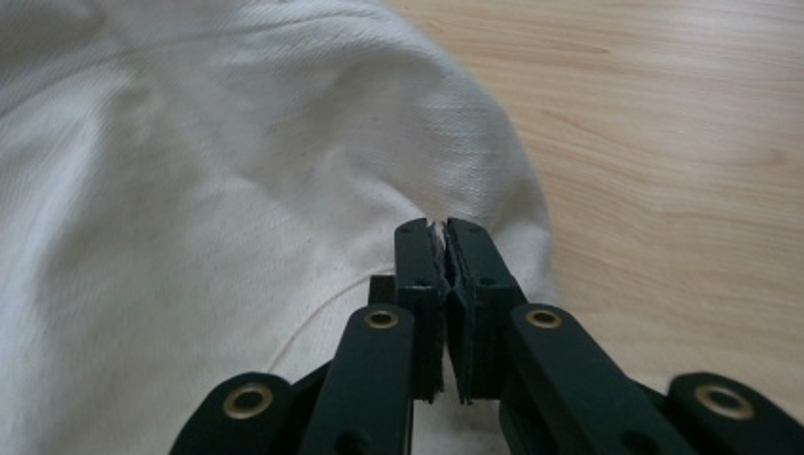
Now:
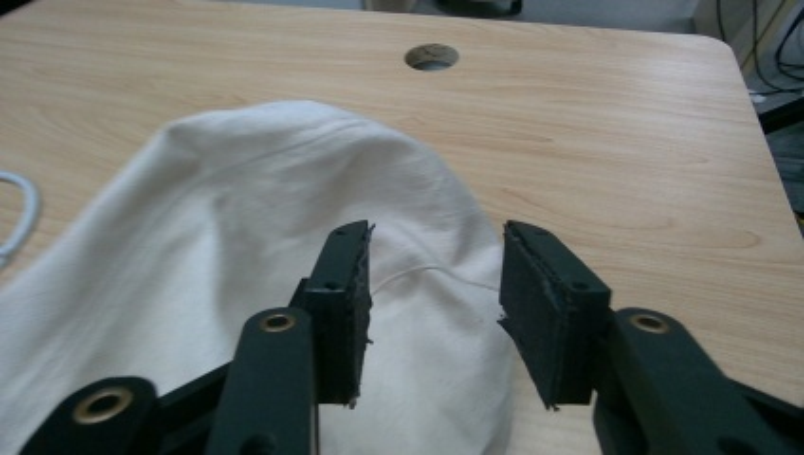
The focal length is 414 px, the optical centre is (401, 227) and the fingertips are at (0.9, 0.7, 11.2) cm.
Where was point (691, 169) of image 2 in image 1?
[799, 89]
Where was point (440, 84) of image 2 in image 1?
out of view
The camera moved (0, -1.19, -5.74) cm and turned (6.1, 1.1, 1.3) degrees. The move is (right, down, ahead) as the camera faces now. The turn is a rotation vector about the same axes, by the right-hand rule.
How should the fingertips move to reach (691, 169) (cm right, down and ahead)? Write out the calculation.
Same point in image 1: (799, 89)
Lens distortion: small
With the camera's turn undone = (799, 89) rotated by (-6.1, -1.1, -1.3) degrees = (770, 130)
Parallax in x = 770 - 691 = 79 px
Pixels from centre = 770 - 401 = 369 px
Depth = (focal length * move right - pixels from centre * move ahead) / parallax = (414 * 0 - 369 * (-5.74)) / 79 = (0 - (-2118.06)) / 79 = 2118.06 / 79 = 26.8 cm
Right of the camera: about 19.0 cm
Down from the camera: about -3.8 cm
Offset = (right, down, depth) - fingertips = (19.0, -3.8, 26.8) - (0.9, 0.7, 11.2) = (18.1, -4.5, 15.6) cm
Is that point where the fingertips would close? no
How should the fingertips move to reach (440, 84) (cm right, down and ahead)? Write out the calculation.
Same point in image 1: out of view, so can't triangulate
Estimated depth: about 34.5 cm
Right of the camera = (x - centre x) * depth / focal length = (440 - 401) * 34.5 / 414 = 3.2 cm
Down from the camera = (y - centre y) * depth / focal length = (84 - 227) * 34.5 / 414 = -11.9 cm
Offset = (right, down, depth) - fingertips = (3.2, -11.9, 34.5) - (0.9, 0.7, 11.2) = (2.3, -12.6, 23.3) cm
Is that point where the fingertips would close? no
